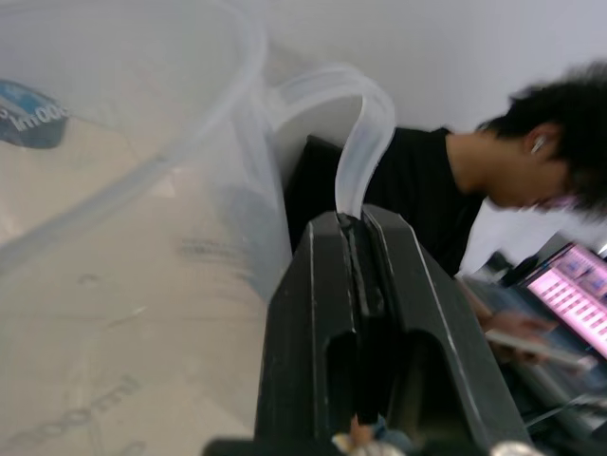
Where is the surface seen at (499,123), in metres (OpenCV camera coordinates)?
(0.408, -0.211, 0.766)

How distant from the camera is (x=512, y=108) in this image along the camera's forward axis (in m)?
0.75

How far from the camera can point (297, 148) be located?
26.39 inches

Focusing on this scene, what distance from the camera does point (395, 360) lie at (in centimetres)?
6.1

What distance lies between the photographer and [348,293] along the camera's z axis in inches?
2.43

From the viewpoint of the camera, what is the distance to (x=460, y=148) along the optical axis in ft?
2.60

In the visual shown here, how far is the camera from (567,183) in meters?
0.67

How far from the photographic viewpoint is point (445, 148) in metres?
0.80

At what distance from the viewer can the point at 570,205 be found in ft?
2.27

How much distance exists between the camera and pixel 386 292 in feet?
0.21

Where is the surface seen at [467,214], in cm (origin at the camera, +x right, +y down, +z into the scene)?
(37.0, -2.6, 83.6)

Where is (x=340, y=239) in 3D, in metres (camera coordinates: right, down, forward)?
(0.007, 0.003, 0.071)
